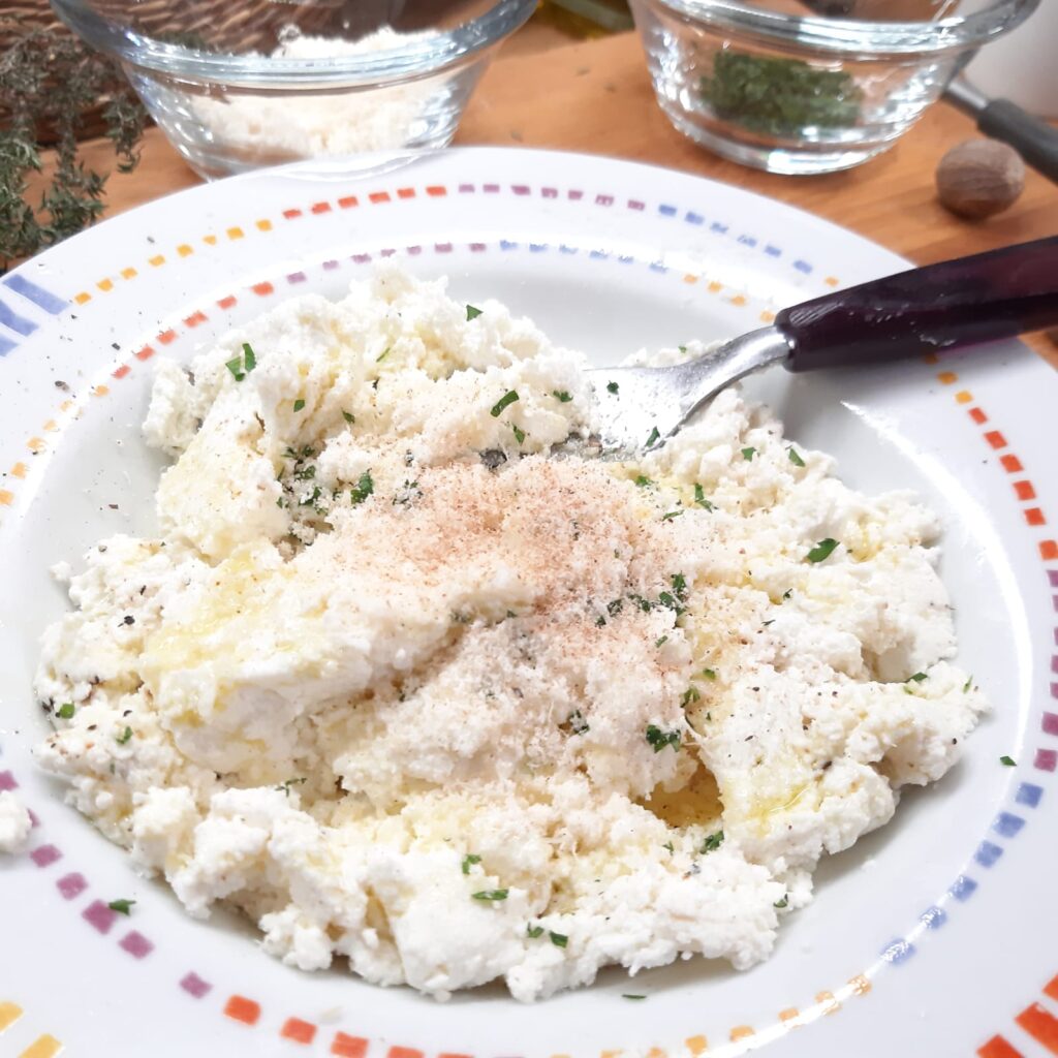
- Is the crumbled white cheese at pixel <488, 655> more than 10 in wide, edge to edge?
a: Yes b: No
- b
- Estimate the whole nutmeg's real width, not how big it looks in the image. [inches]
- 0.8 in.
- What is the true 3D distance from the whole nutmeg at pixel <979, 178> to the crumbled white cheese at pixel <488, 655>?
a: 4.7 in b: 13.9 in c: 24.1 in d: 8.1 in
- d
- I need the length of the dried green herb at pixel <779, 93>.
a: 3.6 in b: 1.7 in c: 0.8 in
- b
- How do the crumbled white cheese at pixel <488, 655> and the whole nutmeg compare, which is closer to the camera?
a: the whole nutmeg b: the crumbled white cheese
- b
